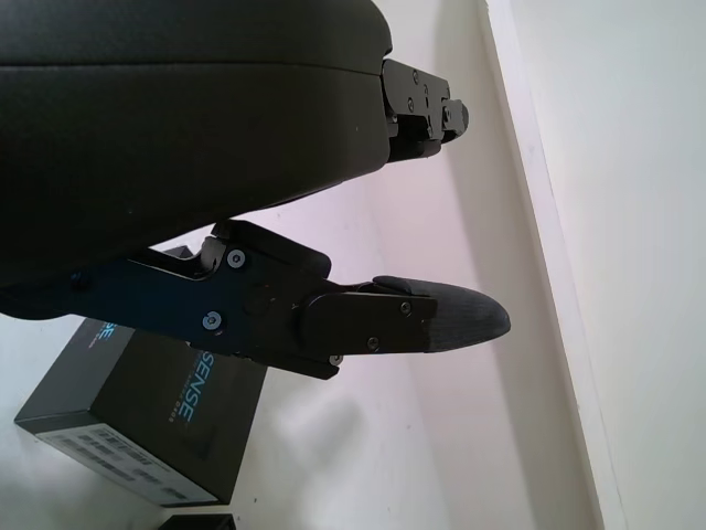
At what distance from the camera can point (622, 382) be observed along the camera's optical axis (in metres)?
0.49

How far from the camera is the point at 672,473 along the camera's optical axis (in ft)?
1.65

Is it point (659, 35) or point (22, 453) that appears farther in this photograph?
point (659, 35)

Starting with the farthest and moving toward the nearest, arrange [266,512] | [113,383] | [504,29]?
[504,29]
[266,512]
[113,383]

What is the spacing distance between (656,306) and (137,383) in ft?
1.71

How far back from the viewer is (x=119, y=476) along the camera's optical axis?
6.74 inches

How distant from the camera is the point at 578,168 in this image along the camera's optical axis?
18.09 inches

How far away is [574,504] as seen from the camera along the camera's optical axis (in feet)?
1.74

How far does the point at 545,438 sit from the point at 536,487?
0.07 meters

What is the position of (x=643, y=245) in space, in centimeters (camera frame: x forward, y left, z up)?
(46.2, -31.4, 1.8)

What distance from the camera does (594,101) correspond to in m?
0.44

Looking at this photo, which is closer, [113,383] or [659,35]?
[113,383]

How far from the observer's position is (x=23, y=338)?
0.515 feet

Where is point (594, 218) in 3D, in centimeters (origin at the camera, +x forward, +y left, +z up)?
(46.6, -26.2, 4.8)

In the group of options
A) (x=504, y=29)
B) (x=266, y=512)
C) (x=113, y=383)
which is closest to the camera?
(x=113, y=383)

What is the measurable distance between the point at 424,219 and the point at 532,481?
359mm

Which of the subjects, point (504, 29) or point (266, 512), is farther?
point (504, 29)

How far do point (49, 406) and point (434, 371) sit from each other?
45.8 cm

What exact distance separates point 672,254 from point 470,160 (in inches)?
9.34

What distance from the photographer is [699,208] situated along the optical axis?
44.5 centimetres

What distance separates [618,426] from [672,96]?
36.7 cm

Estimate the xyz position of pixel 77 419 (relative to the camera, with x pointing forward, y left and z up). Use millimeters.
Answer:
(138, 88, -50)

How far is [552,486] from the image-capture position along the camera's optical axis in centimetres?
53.4
